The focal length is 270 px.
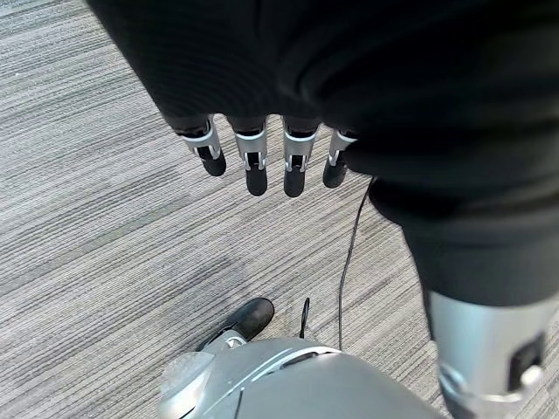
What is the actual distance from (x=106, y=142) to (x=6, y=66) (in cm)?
26.4

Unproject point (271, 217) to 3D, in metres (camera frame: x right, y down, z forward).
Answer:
(-0.033, -0.019, 0.617)

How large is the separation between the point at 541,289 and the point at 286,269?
0.54 m

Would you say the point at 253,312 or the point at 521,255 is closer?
the point at 521,255

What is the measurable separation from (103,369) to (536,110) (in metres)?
0.67

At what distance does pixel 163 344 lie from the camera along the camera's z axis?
21.14 inches

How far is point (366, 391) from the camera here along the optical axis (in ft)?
0.53

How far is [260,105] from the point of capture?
0.260ft

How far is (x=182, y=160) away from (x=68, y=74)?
300mm

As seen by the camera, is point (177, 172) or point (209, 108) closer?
point (209, 108)

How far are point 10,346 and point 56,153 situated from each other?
0.37 meters

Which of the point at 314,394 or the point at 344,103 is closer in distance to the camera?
the point at 344,103

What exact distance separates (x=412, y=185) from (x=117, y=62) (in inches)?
30.54

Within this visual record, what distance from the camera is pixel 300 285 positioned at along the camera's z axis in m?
0.60

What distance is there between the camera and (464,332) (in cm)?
8.6

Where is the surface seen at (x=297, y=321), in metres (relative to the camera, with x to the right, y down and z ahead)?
(0.025, 0.205, 0.586)

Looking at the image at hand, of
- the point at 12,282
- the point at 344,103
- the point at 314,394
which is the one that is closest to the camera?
the point at 344,103

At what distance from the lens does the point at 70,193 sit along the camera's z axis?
0.55 m

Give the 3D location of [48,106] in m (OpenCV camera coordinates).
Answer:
(-0.493, -0.249, 0.569)

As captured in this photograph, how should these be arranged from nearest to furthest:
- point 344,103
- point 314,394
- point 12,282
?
point 344,103
point 314,394
point 12,282

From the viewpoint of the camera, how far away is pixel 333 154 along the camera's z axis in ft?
0.45

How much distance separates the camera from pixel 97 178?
0.56 metres

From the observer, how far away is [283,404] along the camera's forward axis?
165 millimetres
